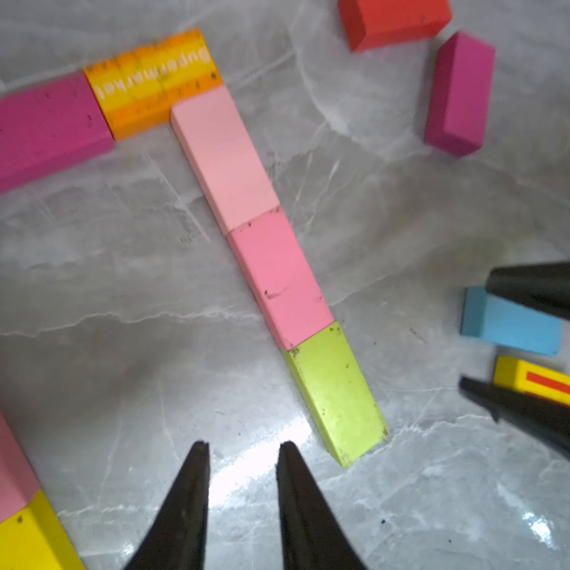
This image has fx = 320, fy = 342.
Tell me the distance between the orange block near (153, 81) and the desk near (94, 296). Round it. About 4 in.
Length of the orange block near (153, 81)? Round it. 2 in or so.
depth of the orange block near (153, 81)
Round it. About 6 in from the camera.
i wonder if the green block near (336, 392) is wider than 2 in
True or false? false
